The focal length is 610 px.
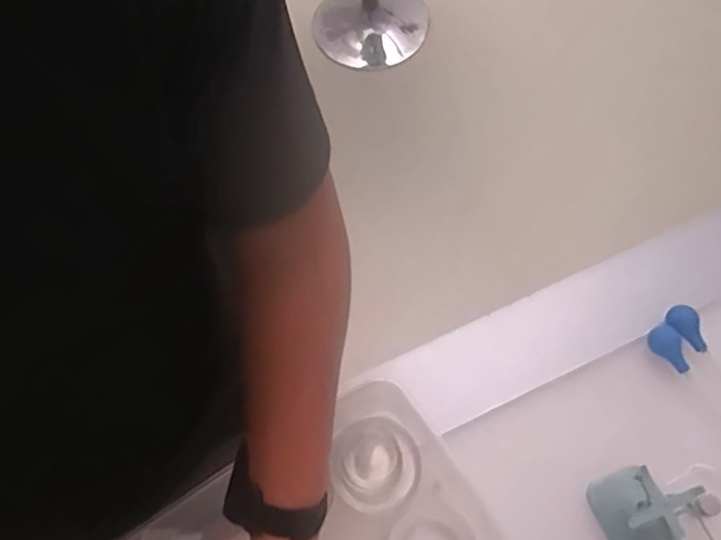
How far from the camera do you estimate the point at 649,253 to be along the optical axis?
2.402 ft

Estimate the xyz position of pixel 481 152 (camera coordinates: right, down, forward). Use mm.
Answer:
(442, -429, 2218)

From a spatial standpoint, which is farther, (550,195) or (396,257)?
(396,257)

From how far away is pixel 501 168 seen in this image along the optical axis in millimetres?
2246

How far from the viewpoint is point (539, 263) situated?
2.35 metres

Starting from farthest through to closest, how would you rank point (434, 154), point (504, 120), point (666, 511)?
point (434, 154), point (504, 120), point (666, 511)

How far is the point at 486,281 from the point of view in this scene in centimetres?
241.5

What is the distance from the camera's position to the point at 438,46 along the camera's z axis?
80.89 inches

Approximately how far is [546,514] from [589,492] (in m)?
0.05

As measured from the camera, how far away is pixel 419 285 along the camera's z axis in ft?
8.06

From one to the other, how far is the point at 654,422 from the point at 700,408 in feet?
0.16

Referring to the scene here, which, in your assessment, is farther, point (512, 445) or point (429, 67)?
point (429, 67)

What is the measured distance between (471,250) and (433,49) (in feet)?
2.59

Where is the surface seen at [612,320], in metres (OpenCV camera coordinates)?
(0.309, 0.062, 0.742)

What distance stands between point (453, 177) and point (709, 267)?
63.58 inches

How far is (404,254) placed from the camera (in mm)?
2489

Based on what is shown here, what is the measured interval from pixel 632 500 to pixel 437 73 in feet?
5.83

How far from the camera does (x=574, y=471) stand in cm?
65.6

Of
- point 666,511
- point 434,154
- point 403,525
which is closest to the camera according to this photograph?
point 666,511

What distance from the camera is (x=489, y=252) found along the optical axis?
7.851 ft

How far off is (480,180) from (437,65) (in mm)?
458

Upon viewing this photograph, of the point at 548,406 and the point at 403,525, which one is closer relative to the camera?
the point at 403,525

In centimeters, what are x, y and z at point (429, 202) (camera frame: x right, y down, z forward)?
(27.4, -27.1, 241.0)
